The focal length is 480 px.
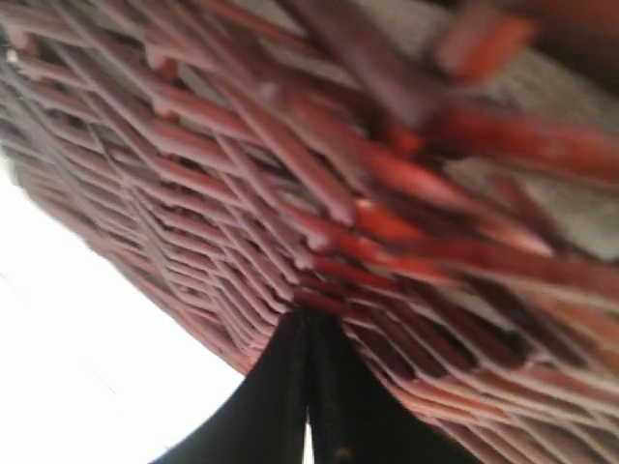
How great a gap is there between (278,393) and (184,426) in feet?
0.542

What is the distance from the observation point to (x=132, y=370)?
0.227 meters

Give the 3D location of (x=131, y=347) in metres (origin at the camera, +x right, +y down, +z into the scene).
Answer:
(-0.085, 0.065, 0.231)

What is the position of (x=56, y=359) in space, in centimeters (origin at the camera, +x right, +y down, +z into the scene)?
(-11.6, 6.8, 22.3)

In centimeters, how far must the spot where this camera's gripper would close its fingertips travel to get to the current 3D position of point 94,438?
14.5

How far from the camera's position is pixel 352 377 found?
85 mm

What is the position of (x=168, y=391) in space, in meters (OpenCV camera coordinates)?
(-0.066, 0.084, 0.226)

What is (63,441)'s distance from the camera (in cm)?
20.7

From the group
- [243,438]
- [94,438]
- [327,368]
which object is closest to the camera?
[243,438]

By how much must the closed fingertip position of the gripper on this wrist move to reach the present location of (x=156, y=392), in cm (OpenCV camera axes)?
(-7.0, 5.2, 10.4)

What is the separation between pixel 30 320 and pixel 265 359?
185 millimetres

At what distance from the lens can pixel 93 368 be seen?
0.735 ft

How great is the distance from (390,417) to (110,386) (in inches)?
7.41

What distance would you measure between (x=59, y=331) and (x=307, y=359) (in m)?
0.180

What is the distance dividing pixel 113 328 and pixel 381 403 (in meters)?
0.191

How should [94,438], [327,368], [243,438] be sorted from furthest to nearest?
[94,438] > [327,368] > [243,438]

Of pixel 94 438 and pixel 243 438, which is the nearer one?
pixel 243 438

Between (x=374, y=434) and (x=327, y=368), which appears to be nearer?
(x=374, y=434)

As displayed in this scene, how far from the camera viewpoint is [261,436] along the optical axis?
2.62 inches

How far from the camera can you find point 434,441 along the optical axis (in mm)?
66

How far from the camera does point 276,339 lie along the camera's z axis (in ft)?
0.324

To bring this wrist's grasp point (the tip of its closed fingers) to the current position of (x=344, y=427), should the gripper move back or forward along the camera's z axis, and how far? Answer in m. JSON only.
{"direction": "back", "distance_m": 0.051}

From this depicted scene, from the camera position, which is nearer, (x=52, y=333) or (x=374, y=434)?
(x=374, y=434)

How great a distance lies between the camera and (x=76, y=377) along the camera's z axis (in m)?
0.221

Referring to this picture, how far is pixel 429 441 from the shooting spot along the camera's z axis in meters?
0.066
